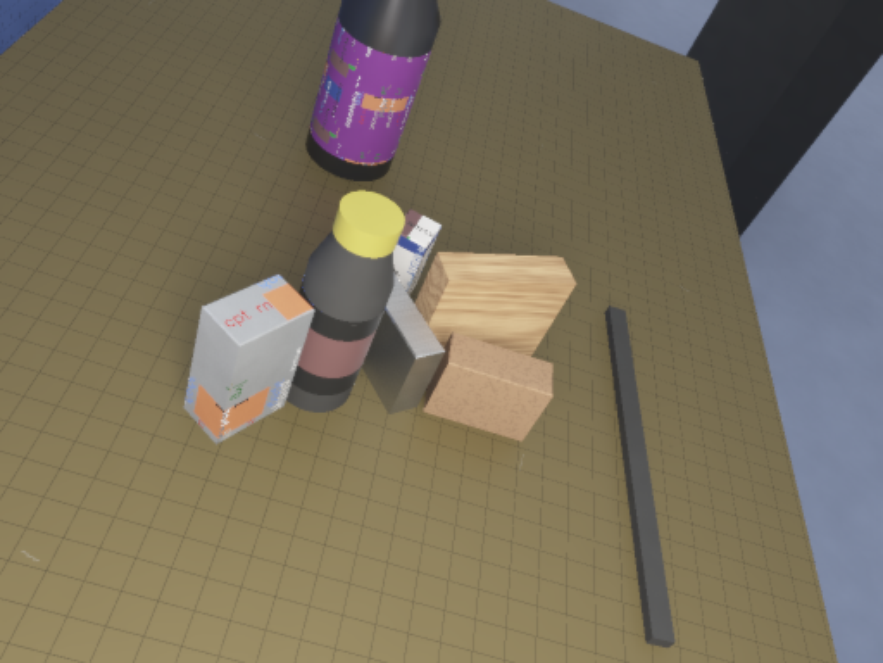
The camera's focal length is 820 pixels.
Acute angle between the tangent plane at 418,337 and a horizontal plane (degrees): 1
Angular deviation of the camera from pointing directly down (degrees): 47
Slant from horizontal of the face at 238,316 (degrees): 0
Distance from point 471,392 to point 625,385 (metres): 0.13
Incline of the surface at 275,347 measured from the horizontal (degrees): 90
